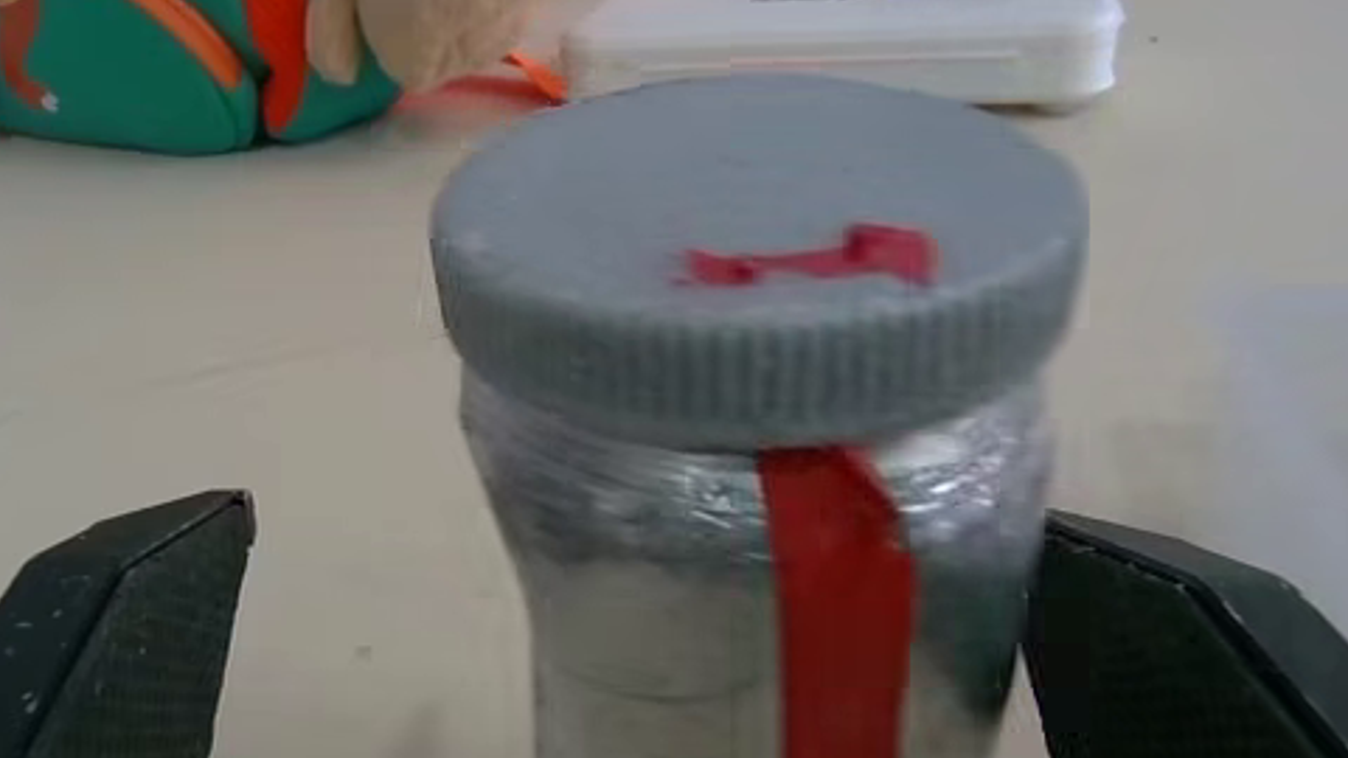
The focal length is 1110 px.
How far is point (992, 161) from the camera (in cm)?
8.2
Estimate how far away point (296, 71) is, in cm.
38.9
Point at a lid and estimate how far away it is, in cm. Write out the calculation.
Pixel: (739, 259)
Endpoints: (436, 262), (1082, 262)
Span in the image = 1082 − 436 = 646 px
Physical span ≈ 4.4 cm
Depth = focal length × physical span / span in the image = 1110 × 4.4 / 646 = 7.6 cm
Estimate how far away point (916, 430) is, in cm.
7.2
